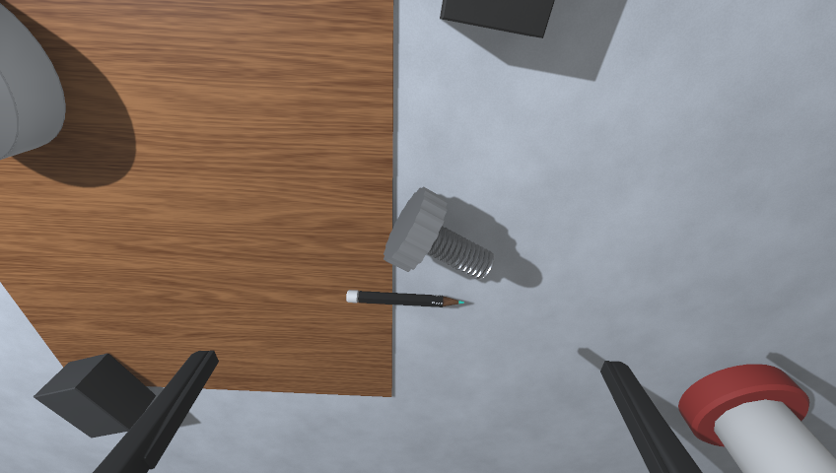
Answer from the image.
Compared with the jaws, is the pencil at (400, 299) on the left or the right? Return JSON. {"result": "left"}
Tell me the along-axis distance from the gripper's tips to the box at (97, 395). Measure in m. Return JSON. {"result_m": 0.104}
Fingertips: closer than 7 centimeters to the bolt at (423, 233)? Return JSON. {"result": false}
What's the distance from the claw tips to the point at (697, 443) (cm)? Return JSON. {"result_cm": 43.0}
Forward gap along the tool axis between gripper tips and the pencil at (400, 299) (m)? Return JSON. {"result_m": 0.126}
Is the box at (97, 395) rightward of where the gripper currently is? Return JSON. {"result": false}
